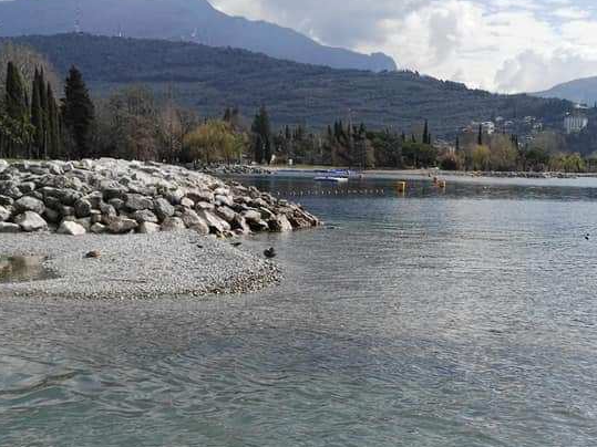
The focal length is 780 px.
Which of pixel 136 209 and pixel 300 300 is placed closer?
pixel 300 300

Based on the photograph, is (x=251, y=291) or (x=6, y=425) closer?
(x=6, y=425)

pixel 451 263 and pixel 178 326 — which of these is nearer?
pixel 178 326

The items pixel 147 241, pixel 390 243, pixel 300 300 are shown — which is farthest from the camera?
pixel 390 243

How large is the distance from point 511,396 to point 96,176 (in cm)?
2904

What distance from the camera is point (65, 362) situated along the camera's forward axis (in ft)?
40.3

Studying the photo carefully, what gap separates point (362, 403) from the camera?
34.5 ft

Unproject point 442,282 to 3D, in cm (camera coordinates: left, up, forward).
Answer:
(-414, -170, 2213)

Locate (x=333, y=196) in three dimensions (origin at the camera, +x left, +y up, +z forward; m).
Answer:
(-3.46, 2.61, 74.91)

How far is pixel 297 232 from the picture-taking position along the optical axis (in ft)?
124

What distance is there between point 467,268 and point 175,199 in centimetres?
1633

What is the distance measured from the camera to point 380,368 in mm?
12323

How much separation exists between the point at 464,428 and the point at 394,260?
17.8 m

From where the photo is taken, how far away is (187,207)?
1437 inches

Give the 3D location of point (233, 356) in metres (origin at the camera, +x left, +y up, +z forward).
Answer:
(1.06, -2.18, 12.85)

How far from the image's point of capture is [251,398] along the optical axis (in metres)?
10.6

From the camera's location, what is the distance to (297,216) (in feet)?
137

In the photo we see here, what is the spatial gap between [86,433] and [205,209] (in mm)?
29059

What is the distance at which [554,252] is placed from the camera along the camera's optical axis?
3129 cm

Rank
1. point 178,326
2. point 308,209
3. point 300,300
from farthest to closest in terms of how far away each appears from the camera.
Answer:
1. point 308,209
2. point 300,300
3. point 178,326

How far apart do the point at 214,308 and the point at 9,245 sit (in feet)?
40.3

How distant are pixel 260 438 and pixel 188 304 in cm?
838

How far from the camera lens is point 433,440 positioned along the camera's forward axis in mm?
9074
